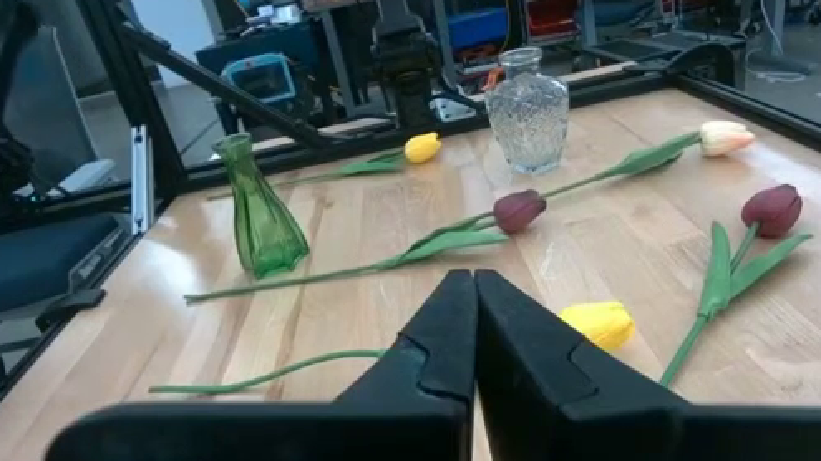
the green vase seen at (269, 241) depth estimate ... 498 mm
TCP approach distance the yellow tulip seen at (601, 319) ... 167 mm
the dark maroon tulip seen at (775, 204) separation from fingertips ... 371 mm
L/R of the green vase seen at (269, 241) w.r.t. gripper ... Left
